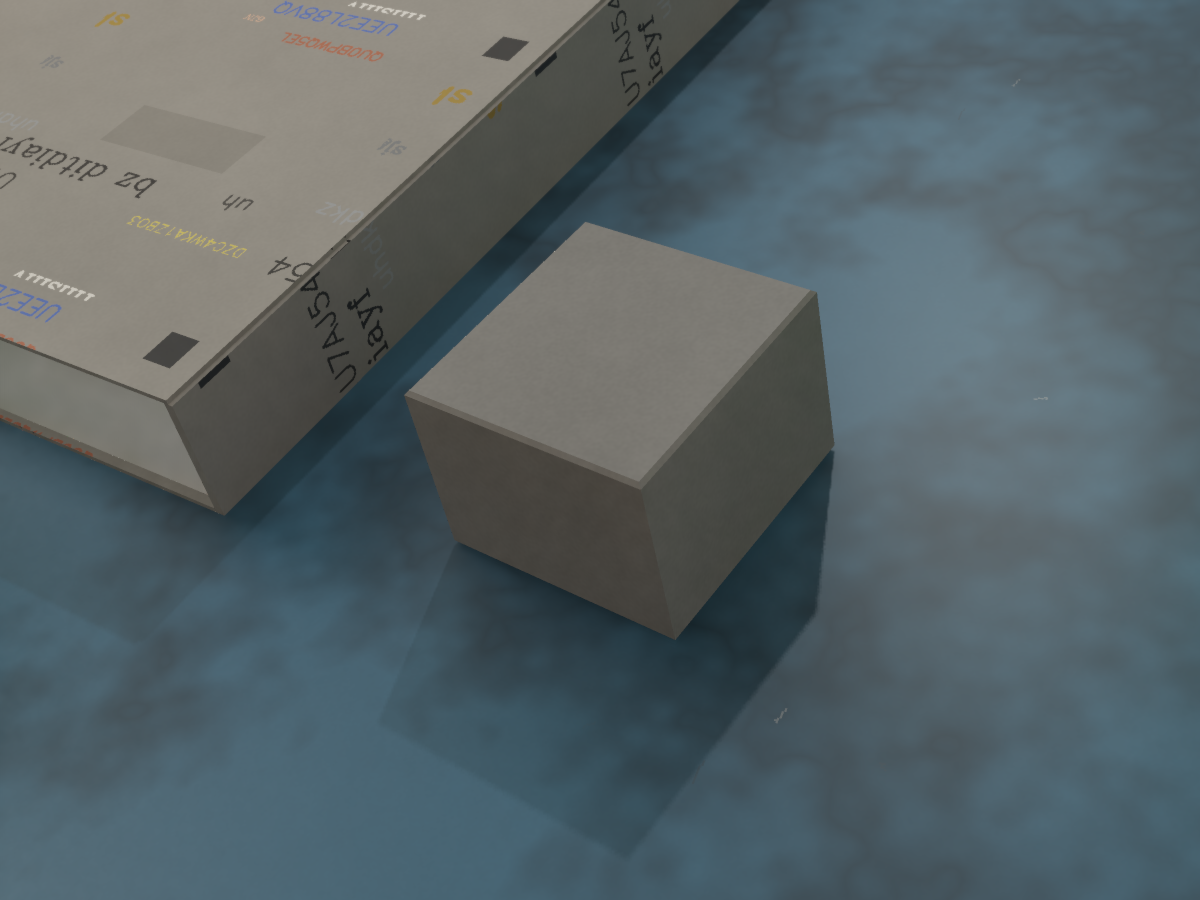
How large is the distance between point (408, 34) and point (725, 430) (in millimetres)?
146

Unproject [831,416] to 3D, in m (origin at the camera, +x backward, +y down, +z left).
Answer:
(-0.290, -0.006, -0.040)

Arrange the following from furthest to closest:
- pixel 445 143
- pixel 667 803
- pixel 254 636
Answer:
pixel 445 143 > pixel 254 636 > pixel 667 803

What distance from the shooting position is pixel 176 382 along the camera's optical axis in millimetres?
284

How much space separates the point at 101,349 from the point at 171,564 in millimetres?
39

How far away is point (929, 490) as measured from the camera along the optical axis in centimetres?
27.4

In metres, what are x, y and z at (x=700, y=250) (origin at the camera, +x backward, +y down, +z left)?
(-0.330, -0.039, -0.020)

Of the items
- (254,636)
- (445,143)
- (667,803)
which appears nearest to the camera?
(667,803)

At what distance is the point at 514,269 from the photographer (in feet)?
1.103

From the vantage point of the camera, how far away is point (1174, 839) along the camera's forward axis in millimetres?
222

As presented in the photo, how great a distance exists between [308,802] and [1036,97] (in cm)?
20.5

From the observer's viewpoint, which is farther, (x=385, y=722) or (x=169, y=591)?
(x=169, y=591)

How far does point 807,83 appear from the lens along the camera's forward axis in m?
0.365

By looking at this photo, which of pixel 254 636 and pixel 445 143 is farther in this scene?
pixel 445 143

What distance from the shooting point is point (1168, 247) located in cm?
30.6

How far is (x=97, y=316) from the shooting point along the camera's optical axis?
302 mm

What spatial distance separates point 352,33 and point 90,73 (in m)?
0.059

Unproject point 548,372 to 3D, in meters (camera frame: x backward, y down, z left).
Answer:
(-0.258, -0.012, 0.008)

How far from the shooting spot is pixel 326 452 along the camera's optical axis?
30.7cm

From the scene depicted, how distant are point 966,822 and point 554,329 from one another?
0.097 meters

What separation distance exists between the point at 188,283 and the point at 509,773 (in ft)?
0.371

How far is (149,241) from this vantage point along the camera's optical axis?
0.316m
